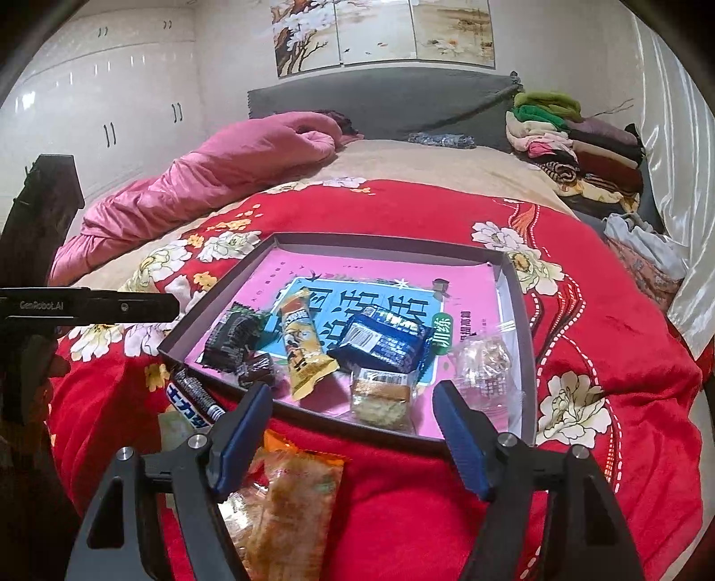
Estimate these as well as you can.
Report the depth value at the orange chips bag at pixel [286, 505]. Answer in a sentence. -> The camera is separated from the orange chips bag at pixel [286, 505] by 10.8 cm.
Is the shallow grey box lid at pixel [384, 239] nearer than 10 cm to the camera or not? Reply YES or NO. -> NO.
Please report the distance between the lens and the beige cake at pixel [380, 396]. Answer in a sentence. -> Looking through the camera, the beige cake at pixel [380, 396] is about 15.9 cm away.
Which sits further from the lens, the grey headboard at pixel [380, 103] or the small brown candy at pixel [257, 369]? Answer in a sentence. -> Of the pair the small brown candy at pixel [257, 369] and the grey headboard at pixel [380, 103], the one farther out is the grey headboard.
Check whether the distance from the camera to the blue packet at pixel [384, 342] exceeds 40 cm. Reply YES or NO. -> NO.
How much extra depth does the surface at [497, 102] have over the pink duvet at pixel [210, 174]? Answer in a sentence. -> Measured from the camera, the surface at [497, 102] sits behind the pink duvet at pixel [210, 174] by 64.7 cm.
